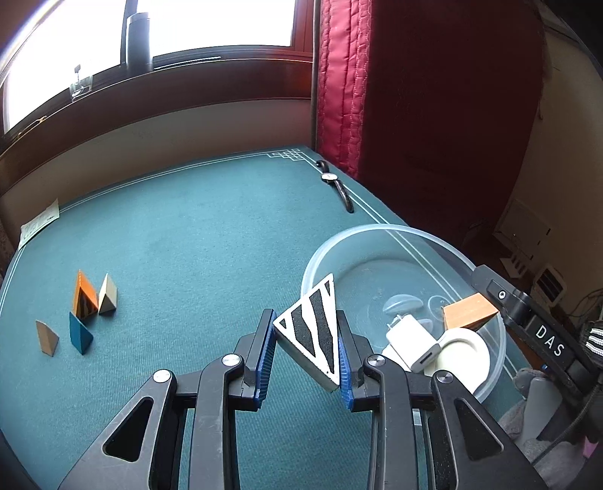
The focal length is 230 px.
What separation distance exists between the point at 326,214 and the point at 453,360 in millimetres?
255

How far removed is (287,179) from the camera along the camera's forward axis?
0.405 meters

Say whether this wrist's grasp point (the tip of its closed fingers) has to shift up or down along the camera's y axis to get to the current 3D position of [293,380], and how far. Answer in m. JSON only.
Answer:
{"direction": "down", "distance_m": 0.066}

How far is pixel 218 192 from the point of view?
0.362 metres

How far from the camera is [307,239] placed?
0.293m

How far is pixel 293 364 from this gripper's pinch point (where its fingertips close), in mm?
74

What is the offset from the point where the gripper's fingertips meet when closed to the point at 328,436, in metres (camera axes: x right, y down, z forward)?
(0.021, 0.102, 0.005)

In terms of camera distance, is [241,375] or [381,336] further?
[381,336]

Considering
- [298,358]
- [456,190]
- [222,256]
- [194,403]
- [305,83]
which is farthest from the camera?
[456,190]

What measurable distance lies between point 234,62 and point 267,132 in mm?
212

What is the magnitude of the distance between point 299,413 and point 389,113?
1.538 feet

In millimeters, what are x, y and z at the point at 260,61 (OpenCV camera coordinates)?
(-99, -465, 404)

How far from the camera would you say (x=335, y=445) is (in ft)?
0.427

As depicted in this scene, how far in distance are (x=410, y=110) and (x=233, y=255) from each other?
16.74 inches

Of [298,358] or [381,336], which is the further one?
[381,336]

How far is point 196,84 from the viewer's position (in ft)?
1.253

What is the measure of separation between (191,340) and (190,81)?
527mm

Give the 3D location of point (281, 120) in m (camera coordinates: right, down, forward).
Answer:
(-0.053, -0.349, 0.527)

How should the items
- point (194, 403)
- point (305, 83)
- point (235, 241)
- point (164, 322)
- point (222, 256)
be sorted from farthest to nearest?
point (305, 83)
point (235, 241)
point (222, 256)
point (164, 322)
point (194, 403)

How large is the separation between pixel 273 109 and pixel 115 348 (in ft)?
1.915

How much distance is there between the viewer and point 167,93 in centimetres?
36.2

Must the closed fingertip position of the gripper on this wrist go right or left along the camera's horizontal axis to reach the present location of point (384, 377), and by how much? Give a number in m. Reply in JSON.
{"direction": "right", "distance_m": 0.029}

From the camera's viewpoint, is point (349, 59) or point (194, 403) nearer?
point (194, 403)

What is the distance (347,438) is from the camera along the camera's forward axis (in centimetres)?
13.4

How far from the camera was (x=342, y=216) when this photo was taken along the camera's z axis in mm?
336

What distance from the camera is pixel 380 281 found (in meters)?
0.251

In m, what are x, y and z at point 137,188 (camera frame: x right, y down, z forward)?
(-0.328, -0.134, 0.365)
